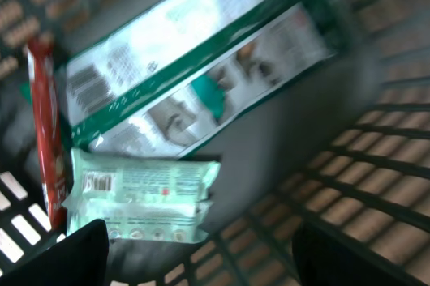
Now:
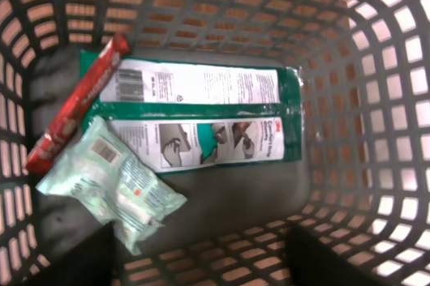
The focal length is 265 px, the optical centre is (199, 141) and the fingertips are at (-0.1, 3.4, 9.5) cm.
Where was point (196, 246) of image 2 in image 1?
[256, 206]
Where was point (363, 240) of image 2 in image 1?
out of view
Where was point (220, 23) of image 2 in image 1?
out of view
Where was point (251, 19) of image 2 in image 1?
out of view
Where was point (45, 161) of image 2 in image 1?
[60, 211]
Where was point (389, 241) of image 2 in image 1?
out of view
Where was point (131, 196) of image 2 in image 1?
[162, 198]
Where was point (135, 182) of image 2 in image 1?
[154, 184]
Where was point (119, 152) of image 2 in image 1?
[113, 173]
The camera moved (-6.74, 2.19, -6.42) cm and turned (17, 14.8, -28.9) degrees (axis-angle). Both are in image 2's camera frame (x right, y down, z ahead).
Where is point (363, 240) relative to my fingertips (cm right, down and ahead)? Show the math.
Match in image 1: out of view, so can't triangulate
Depth by eye ≈ 27.6 cm
Right of the camera ≈ 17.4 cm
Down from the camera ≈ 10.4 cm
Offset = (right, down, depth) − fingertips = (17.4, 10.4, 27.6) − (-0.1, 3.4, 9.5) = (17.5, 7.0, 18.1) cm
Would closing now pinch that exact spot? no
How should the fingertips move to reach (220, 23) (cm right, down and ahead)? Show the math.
Match in image 1: out of view, so can't triangulate
Depth by eye ≈ 26.4 cm
Right of the camera = (x − centre x) × depth / focal length = (220 − 199) × 26.4 / 265 = 2.1 cm
Down from the camera = (y − centre y) × depth / focal length = (23 − 141) × 26.4 / 265 = -11.8 cm
Offset = (right, down, depth) − fingertips = (2.1, -11.8, 26.4) − (-0.1, 3.4, 9.5) = (2.2, -15.2, 16.9) cm
Would closing now pinch that exact spot? no
